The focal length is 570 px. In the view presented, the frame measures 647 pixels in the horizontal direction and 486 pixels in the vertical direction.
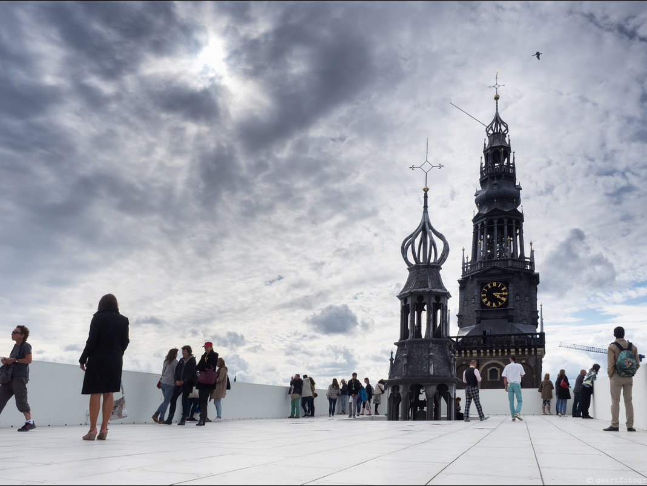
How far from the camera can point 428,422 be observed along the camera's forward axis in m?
16.7

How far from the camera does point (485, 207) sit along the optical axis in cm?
7217

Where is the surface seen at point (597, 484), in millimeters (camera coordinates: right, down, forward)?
(1980, 1745, 4098)

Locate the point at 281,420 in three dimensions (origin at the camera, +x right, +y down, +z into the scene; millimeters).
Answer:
(-1388, 5820, 18662)

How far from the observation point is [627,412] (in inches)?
427

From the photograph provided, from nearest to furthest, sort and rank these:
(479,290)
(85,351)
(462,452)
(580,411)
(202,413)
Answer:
(462,452), (85,351), (202,413), (580,411), (479,290)

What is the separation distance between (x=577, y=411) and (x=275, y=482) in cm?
2140

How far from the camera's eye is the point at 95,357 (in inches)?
303

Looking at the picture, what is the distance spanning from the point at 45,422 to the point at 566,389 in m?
19.7

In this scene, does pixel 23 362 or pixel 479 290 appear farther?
pixel 479 290

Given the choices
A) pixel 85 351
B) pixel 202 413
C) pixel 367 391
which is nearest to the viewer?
pixel 85 351

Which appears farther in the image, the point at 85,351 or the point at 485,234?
the point at 485,234

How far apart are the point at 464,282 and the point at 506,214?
33.7 ft

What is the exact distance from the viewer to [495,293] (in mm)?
68917

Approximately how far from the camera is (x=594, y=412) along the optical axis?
67.3 ft

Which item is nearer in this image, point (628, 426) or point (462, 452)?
point (462, 452)

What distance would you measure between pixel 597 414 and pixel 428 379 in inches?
271

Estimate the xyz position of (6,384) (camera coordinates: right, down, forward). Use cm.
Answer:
(-513, 229, 920)

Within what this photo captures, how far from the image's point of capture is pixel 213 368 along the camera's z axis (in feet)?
42.9

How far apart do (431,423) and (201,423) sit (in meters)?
6.48

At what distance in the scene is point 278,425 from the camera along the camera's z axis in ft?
46.9

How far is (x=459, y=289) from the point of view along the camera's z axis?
2975 inches

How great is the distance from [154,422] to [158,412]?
1.52 feet
